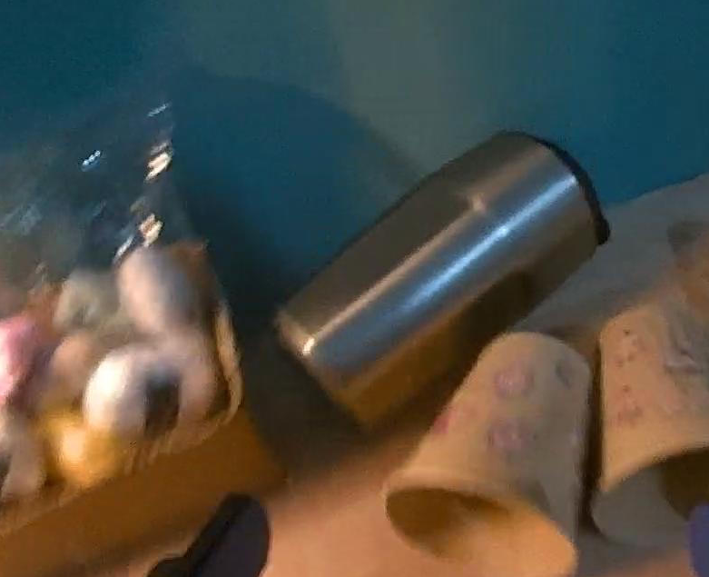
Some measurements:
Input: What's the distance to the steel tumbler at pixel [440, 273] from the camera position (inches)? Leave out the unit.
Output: 9.5
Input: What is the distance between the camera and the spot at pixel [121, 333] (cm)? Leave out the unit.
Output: 24.3
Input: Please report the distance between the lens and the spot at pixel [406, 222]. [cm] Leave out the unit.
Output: 25.5
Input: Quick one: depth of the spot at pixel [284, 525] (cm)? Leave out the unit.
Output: 23.7
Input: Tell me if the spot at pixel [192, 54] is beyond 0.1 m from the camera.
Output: yes
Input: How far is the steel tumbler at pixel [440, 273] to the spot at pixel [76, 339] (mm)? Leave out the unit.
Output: 170
